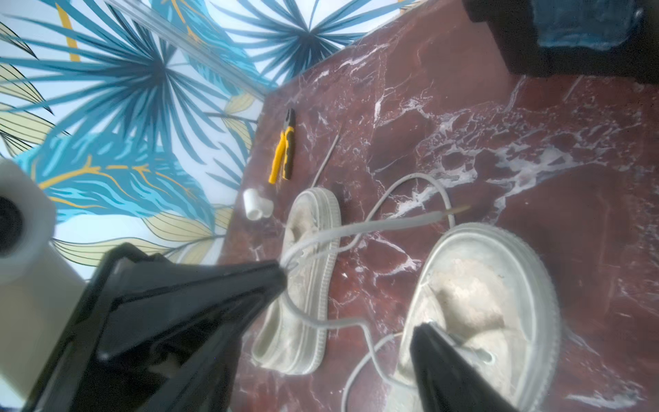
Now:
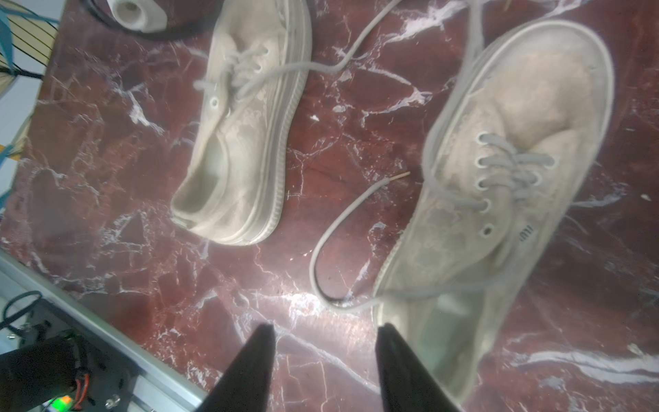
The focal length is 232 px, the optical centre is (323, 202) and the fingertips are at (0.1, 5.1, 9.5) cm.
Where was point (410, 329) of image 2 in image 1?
out of view
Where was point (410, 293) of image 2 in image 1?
out of view
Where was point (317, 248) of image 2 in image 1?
[346, 389]
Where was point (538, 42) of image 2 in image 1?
[458, 250]
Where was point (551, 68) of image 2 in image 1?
[474, 270]
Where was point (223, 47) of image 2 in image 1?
[288, 238]
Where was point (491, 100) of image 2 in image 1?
[435, 293]
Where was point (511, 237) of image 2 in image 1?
out of view
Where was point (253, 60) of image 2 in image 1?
[300, 250]
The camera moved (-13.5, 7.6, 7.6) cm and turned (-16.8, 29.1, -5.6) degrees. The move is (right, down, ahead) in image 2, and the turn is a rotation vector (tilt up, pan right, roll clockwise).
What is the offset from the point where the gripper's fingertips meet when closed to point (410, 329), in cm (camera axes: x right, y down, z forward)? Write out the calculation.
In image 1: out of view, so can't triangulate
Depth: about 13.6 cm
Right of the camera: about 5.1 cm
Down from the camera: about 6.9 cm
From the fingertips = (right, down, depth) - fingertips = (5.1, 6.9, 13.6) - (0.1, 5.1, 9.5) = (5.0, 1.8, 4.1) cm
If I closed now, would that point be between the fingertips? no
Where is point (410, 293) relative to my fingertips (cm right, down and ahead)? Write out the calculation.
In image 1: out of view, so can't triangulate
Depth: about 14.5 cm
Right of the camera: about 5.5 cm
Down from the camera: about 5.3 cm
From the fingertips = (right, down, depth) - fingertips = (5.5, 5.3, 14.5) - (0.1, 5.1, 9.5) = (5.4, 0.2, 5.0) cm
If I closed now, would that point be between the fingertips? no
